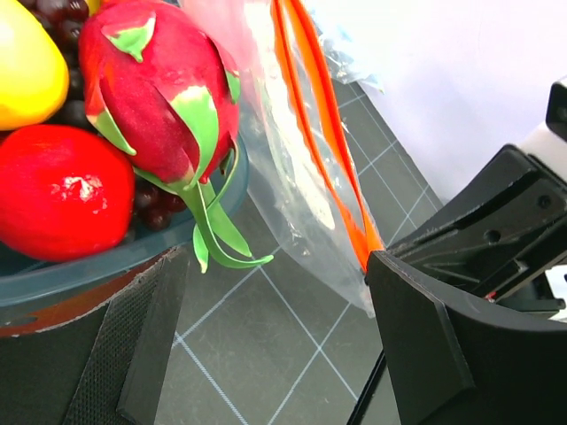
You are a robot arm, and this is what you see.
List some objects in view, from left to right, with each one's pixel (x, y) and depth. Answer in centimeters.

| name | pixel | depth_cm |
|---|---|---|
| blue plastic bowl | [27, 285] | 17.4 |
| yellow mango | [34, 79] | 17.2 |
| dark grape bunch | [64, 20] | 22.0 |
| red tomato | [66, 193] | 17.6 |
| dark grape bunch | [154, 207] | 25.3 |
| red dragon fruit | [158, 87] | 17.9 |

